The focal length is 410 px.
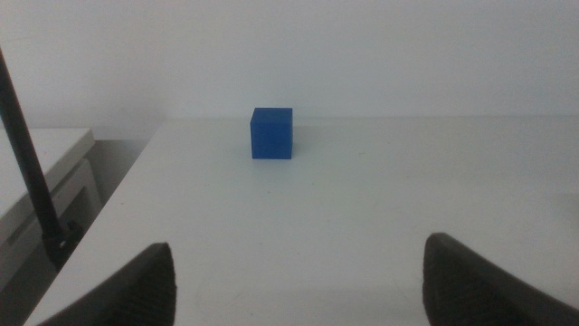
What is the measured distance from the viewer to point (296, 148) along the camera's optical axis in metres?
0.567

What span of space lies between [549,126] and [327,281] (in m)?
0.463

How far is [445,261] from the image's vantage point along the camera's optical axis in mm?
103

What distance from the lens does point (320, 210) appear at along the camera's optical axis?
1.432 feet

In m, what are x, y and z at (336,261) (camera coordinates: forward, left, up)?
(0.368, -0.039, -0.086)

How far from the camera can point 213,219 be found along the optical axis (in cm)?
42.5

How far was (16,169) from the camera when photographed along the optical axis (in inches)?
19.98

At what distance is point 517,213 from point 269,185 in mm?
268

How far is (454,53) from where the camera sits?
0.604 m

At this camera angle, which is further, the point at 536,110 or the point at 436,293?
the point at 536,110

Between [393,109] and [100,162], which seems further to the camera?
[100,162]

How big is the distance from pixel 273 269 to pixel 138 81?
413mm

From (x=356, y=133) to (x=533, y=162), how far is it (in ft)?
0.754

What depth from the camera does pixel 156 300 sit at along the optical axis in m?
0.103

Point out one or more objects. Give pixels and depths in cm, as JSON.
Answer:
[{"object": "low white shelf", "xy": [59, 151], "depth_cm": 55.5}, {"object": "blue cube", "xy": [270, 133], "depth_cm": 51.4}]

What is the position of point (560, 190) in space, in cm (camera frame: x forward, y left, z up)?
(45.7, -29.6, -2.8)

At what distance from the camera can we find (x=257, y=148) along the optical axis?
529 mm
